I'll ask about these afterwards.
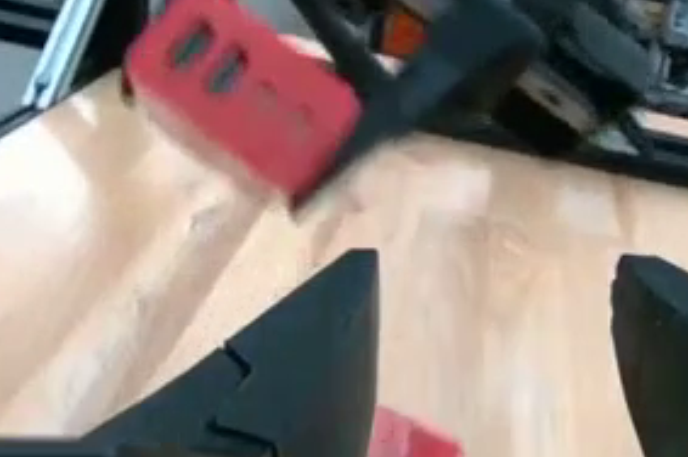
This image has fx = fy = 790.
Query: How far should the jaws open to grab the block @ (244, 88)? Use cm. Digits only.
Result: 3.0
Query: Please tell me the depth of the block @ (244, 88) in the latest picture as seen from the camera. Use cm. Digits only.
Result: 16.8
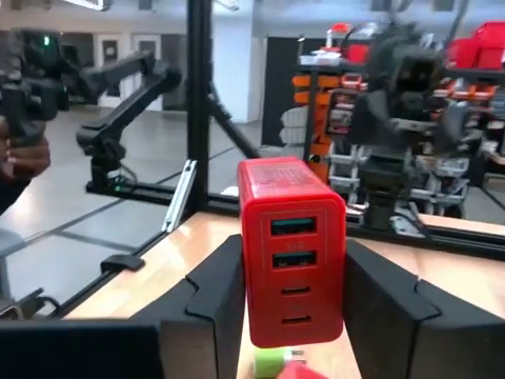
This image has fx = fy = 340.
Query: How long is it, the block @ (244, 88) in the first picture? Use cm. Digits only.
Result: 4.8
